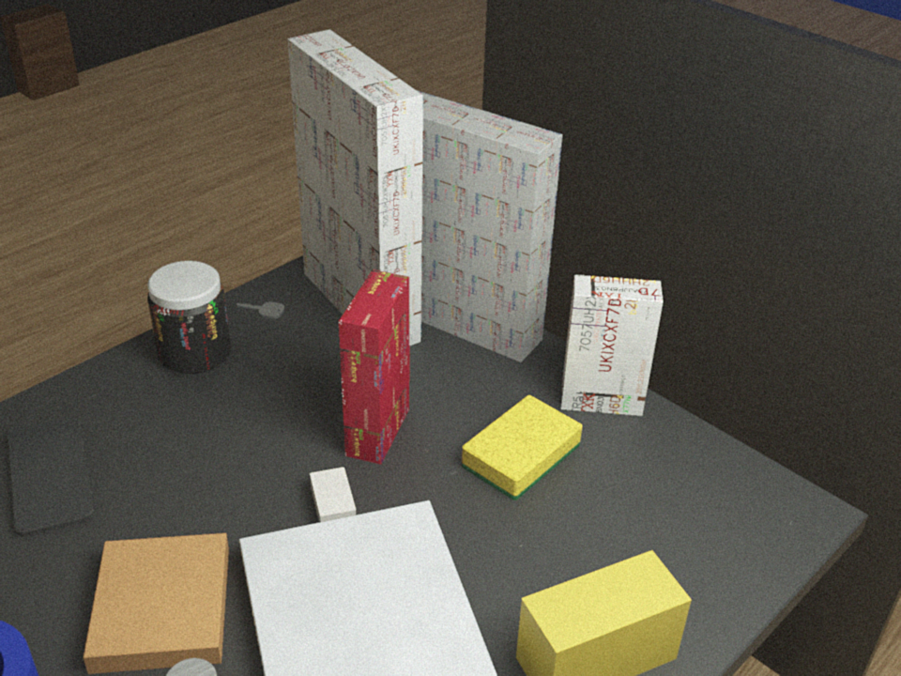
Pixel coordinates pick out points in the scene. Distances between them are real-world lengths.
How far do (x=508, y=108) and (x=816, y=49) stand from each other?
0.482 meters

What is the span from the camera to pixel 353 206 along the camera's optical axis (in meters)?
1.168

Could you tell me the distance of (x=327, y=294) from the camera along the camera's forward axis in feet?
4.333

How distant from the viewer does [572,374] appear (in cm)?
113.8

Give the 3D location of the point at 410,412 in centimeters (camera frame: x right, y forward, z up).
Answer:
(-4.3, 116.1, -8.1)

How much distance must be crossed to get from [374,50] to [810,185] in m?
2.459

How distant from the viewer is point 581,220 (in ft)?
4.946

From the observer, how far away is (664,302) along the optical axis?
1.463 meters

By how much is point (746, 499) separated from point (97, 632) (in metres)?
0.624

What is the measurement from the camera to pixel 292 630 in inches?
35.51

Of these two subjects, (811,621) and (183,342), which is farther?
(811,621)

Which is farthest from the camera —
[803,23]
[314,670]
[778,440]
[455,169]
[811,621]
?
[803,23]

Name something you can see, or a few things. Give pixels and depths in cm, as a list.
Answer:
- sponge (521, 447): 107.7 cm
- box (375, 365): 101.6 cm

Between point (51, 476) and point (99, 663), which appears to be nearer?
point (99, 663)

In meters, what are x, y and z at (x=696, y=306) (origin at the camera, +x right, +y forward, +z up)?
(0.329, 1.424, 0.042)

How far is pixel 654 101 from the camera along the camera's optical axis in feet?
4.361

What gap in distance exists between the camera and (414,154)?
110.2cm

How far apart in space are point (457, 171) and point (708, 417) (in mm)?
582
